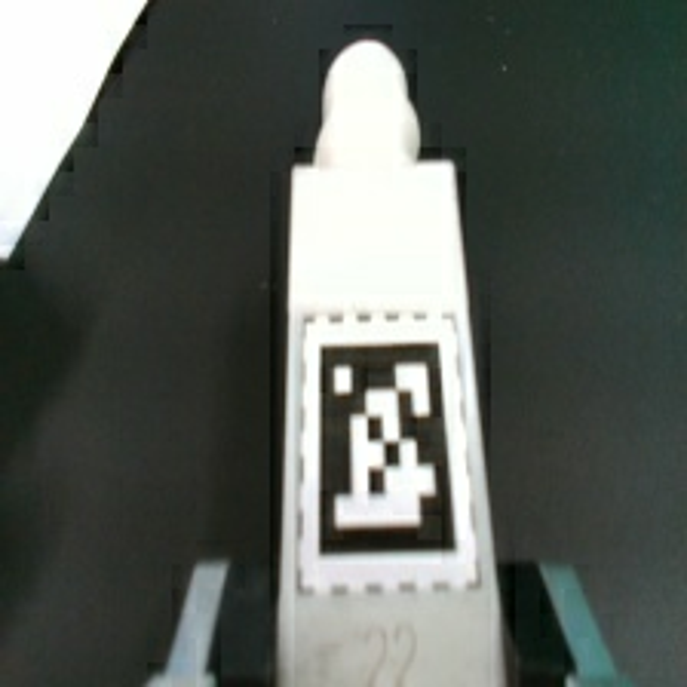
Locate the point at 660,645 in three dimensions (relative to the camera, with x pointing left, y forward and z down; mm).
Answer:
(-63, 98, 35)

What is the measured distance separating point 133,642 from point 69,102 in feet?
0.285

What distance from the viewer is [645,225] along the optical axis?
12.8 cm

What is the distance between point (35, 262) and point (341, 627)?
96 millimetres

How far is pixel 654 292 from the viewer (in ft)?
0.399

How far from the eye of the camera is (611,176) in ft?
0.434

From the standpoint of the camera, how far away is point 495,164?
0.431 feet

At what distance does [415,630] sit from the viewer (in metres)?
0.066

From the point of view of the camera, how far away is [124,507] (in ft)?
0.330

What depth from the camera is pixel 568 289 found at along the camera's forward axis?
12.1cm

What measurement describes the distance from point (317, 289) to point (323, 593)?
2.9 cm

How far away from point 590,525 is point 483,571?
48 mm

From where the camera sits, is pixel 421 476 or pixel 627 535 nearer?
pixel 421 476

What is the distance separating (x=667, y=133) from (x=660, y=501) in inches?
2.60

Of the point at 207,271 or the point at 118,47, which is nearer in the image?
the point at 207,271

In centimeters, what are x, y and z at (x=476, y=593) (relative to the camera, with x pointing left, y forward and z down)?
(-1.8, 6.7, 2.0)

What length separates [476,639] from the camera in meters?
0.066

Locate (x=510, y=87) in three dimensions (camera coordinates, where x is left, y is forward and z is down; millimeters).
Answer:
(-47, 141, -41)

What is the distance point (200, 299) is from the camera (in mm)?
116

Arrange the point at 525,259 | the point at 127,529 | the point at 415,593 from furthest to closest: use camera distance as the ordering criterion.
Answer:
the point at 525,259 → the point at 127,529 → the point at 415,593

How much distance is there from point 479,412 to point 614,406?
3.1cm

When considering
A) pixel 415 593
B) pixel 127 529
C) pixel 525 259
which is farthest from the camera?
pixel 525 259

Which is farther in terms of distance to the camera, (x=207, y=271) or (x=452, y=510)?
(x=207, y=271)
